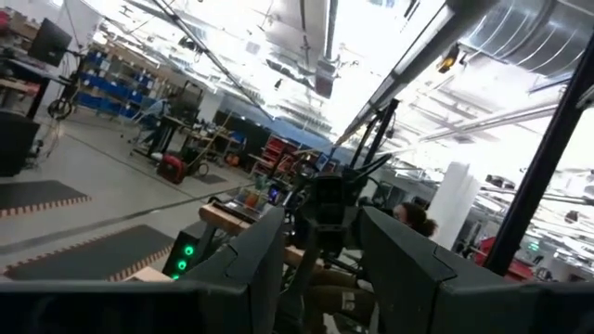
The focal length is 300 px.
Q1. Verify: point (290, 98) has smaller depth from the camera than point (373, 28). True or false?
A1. false

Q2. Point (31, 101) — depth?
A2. about 3.4 meters

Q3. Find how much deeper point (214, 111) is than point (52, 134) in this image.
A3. about 1.8 meters

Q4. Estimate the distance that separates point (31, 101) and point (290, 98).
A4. about 3.8 meters

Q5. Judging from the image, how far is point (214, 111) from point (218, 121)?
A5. about 0.2 meters

